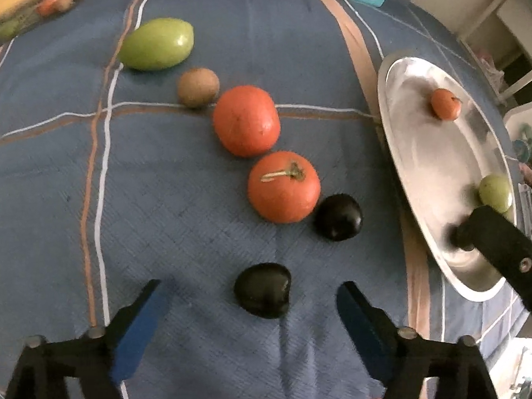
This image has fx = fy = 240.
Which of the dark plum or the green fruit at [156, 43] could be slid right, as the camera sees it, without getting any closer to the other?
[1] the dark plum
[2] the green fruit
1

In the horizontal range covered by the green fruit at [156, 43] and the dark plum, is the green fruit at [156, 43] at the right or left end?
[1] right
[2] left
2

